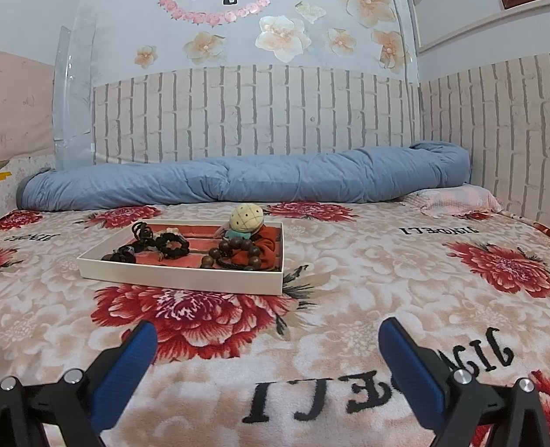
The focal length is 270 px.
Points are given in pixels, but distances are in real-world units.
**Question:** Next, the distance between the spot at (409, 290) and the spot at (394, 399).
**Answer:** ~20 centimetres

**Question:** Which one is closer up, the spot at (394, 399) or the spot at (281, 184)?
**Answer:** the spot at (394, 399)

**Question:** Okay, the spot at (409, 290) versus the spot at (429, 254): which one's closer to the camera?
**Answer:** the spot at (409, 290)

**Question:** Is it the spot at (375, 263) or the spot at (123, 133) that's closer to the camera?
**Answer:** the spot at (375, 263)

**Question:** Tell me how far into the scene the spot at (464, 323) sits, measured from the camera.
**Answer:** ~25 centimetres

